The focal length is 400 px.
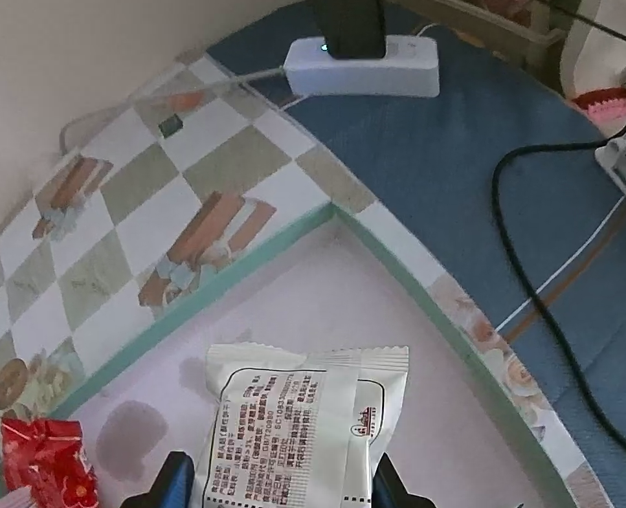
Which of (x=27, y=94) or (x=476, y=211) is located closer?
(x=476, y=211)

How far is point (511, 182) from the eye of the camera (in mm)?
229

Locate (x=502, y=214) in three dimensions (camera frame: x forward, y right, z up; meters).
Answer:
(0.218, 0.111, 0.029)

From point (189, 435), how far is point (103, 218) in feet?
0.649

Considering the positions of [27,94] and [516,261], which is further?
[27,94]

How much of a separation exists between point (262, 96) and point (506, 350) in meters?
0.265

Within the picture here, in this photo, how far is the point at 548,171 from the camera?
0.228 meters

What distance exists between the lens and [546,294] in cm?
19.0

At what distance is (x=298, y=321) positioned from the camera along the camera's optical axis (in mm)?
210

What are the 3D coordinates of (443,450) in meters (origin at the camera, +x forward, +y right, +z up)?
(0.162, 0.063, -0.087)

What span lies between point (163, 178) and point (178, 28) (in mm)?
200

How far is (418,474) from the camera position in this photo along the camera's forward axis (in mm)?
158

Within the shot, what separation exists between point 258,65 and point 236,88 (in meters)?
0.041

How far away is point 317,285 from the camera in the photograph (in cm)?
21.8

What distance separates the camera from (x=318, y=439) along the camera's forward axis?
95 mm

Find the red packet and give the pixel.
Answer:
(50, 470)

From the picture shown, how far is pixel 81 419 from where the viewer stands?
0.665 feet

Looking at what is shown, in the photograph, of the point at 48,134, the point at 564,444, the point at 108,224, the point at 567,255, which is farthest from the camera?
the point at 48,134

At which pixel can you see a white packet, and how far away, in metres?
(299, 470), 0.091 metres
